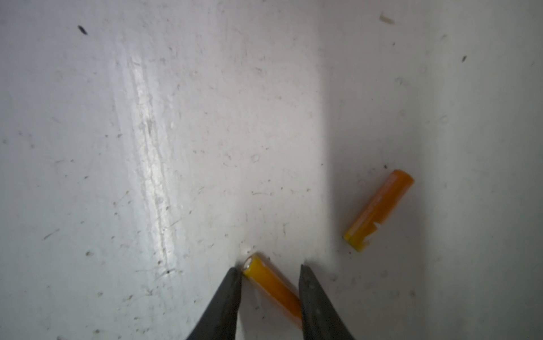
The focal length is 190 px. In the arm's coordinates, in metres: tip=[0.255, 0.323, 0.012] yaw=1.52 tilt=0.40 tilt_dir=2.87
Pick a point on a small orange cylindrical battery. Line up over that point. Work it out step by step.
Small orange cylindrical battery: at (383, 202)
Going straight down, the gripper lands at: (268, 275)
Error right in the image ≈ 0.056 m
Error up in the image ≈ 0.034 m
Image right, in the arm's axes = (cos(yaw), sin(yaw)) = (cos(1.52), sin(1.52)) = (0.051, 0.999)
Image up, in the arm's axes = (-sin(yaw), cos(yaw)) = (-0.999, 0.051)
Move = error right × image right + error up × image up = 0.056 × (0.051, 0.999) + 0.034 × (-0.999, 0.051) = (-0.031, 0.058) m
New position = tip + move = (0.255, 0.323) + (-0.031, 0.058) = (0.224, 0.381) m
Distance to move = √((-0.031)² + 0.058²) = 0.066 m
Lined up already (within 0.02 m)? 0.066 ≥ 0.02, so no
